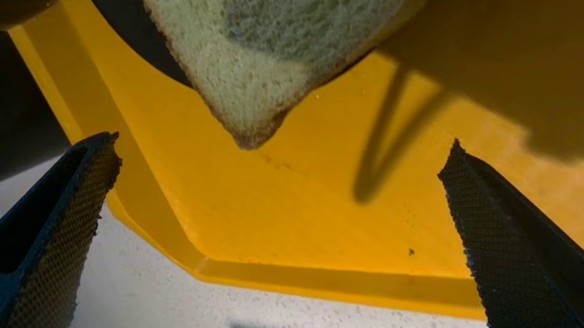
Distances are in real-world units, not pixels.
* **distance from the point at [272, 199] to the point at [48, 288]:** 16.5 centimetres.
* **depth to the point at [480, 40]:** 14.6 centimetres.
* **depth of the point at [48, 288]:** 7.7 centimetres.
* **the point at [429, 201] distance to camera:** 18.5 centimetres.
